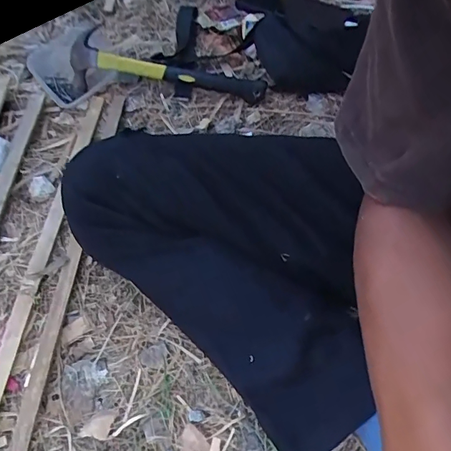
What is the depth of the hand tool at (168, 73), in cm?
63.7
